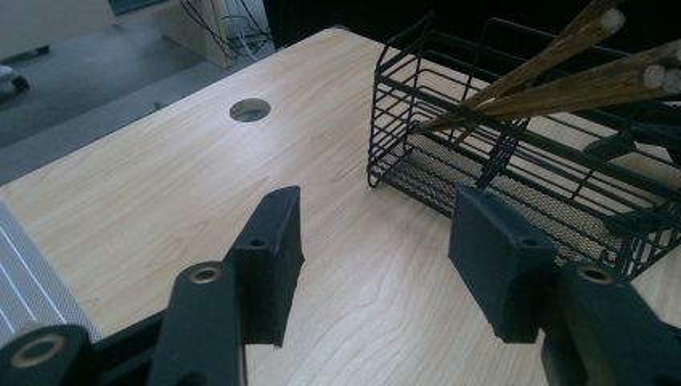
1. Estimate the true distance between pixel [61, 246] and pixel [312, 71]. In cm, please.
35.0 centimeters.
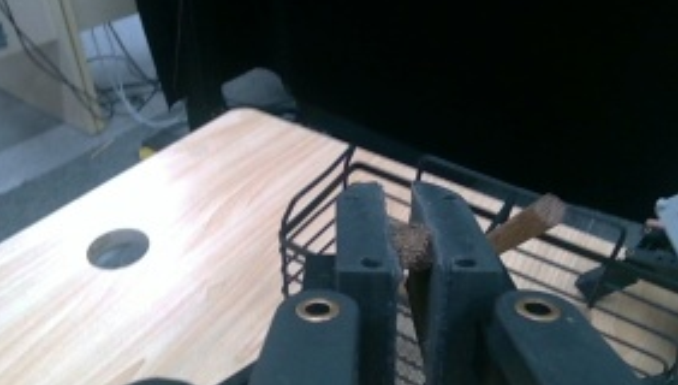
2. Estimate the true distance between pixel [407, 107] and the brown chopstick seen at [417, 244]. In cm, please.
135.0 centimeters.
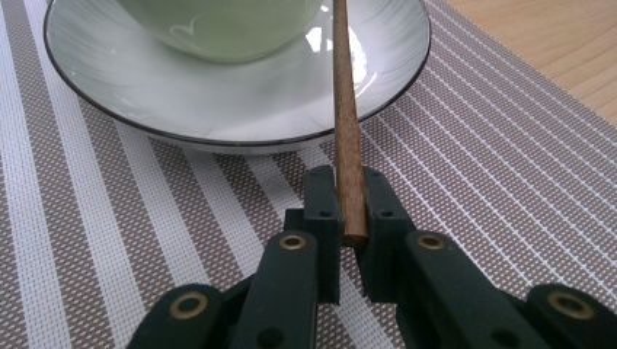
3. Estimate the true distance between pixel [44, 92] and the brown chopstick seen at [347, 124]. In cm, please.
15.7 centimeters.
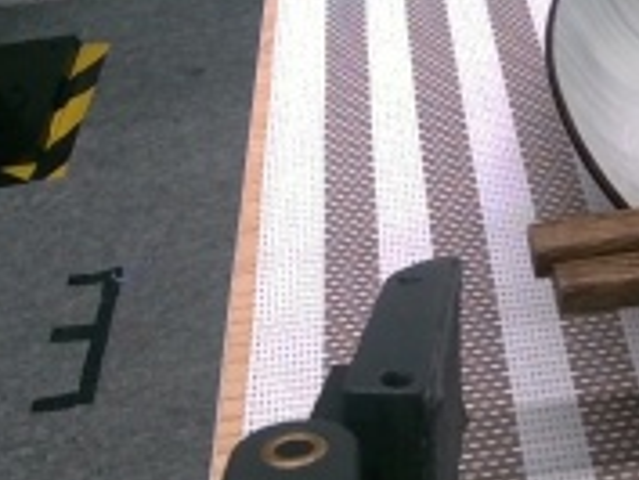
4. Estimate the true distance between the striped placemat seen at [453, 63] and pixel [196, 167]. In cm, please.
98.4 centimeters.
